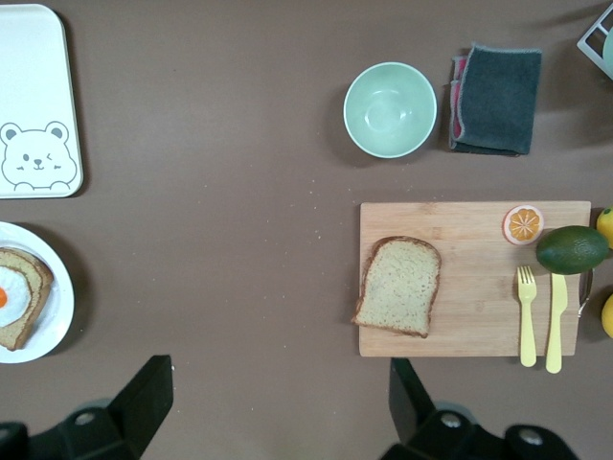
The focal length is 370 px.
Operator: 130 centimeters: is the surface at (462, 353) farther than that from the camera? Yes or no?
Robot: No
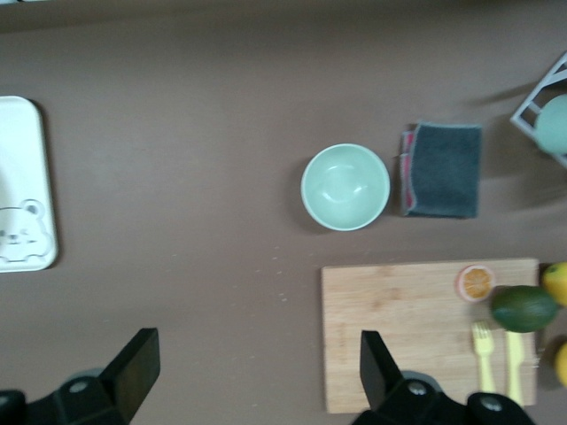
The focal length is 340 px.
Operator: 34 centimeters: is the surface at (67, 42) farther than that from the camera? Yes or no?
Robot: Yes
